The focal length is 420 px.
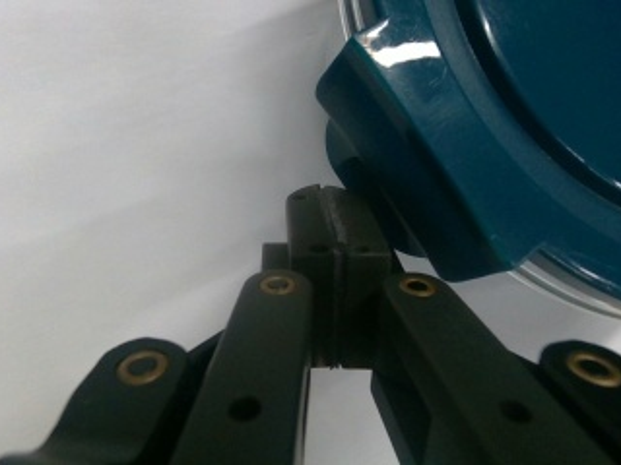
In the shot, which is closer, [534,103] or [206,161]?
[534,103]

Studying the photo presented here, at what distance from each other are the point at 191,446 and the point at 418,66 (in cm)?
7.8

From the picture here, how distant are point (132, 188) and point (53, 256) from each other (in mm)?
32

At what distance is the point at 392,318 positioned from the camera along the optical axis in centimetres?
7.2

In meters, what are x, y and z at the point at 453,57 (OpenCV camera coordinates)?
(0.029, -0.036, 0.087)

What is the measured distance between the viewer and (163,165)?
0.141 m

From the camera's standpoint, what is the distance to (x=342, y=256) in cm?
8.4

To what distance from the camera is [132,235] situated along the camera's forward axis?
0.443ft

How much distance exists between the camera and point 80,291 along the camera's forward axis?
0.419ft

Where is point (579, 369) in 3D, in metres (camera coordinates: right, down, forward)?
(0.039, 0.020, 0.062)

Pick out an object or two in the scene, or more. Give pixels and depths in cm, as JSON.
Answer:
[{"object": "teal lid", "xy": [563, 124], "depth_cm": 9.0}]

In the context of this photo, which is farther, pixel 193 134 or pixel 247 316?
pixel 193 134

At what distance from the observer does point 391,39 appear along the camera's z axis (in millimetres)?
85

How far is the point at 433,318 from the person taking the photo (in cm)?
6.9

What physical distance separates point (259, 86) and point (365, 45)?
80 mm

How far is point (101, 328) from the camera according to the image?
129 mm
